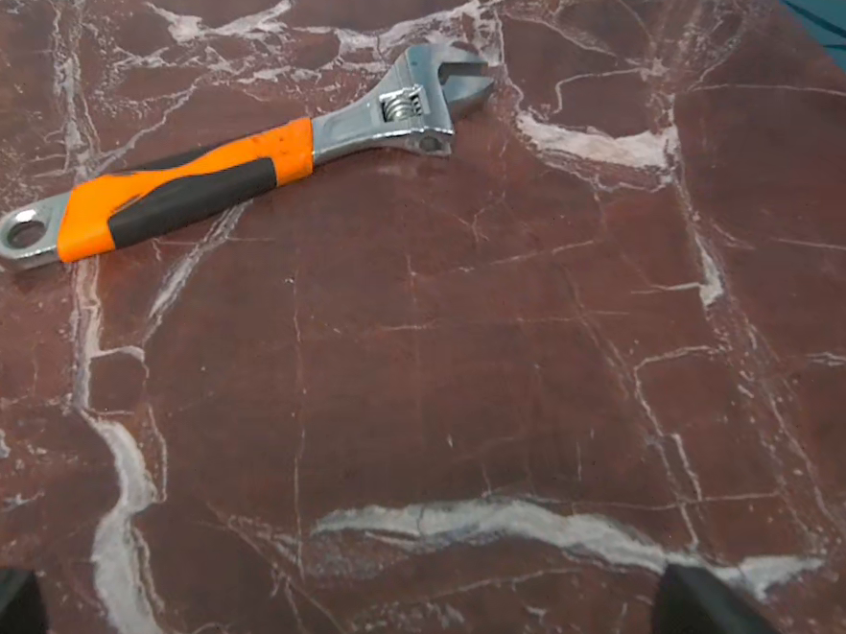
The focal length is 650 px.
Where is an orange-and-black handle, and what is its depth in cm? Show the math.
Pixel: (133, 204)
Endpoints: (146, 163), (165, 232)
Span in pixels = sqrt((165 - 146)^2 + (232 - 163)^2) = 72 px
True span: about 2.5 cm
Distance from the camera = focal length * true span / span in pixels = 650 * 2.5 / 72 = 22.6 cm
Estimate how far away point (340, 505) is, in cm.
17.8
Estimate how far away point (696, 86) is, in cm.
29.1
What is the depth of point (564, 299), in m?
0.22
